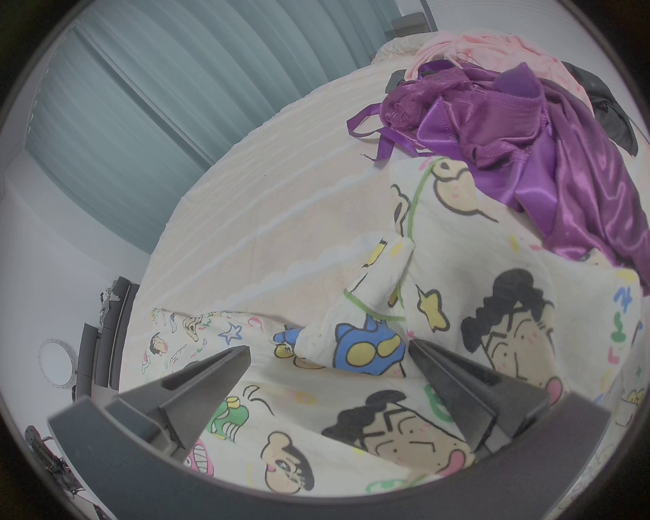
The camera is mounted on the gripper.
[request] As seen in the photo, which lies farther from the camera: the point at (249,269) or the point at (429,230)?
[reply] point at (249,269)
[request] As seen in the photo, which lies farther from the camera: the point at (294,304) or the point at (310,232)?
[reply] point at (310,232)
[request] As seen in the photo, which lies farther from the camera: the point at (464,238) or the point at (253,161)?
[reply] point at (253,161)
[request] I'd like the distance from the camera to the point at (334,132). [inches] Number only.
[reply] 9.5
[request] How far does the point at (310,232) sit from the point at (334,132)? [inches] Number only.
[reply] 7.9
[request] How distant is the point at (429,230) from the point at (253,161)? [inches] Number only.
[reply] 17.6
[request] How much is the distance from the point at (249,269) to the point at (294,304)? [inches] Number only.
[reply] 2.9
